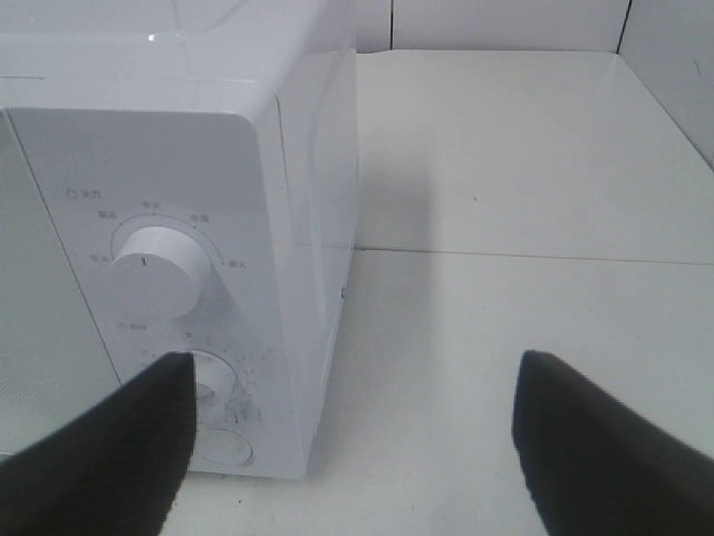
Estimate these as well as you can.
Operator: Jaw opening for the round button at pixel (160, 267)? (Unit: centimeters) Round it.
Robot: About 3 centimeters.
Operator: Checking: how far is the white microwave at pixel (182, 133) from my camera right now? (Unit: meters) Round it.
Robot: About 0.20 meters.
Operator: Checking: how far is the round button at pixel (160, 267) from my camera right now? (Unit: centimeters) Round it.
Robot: About 22 centimeters.
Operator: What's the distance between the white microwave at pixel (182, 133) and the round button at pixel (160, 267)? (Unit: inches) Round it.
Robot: About 2 inches.
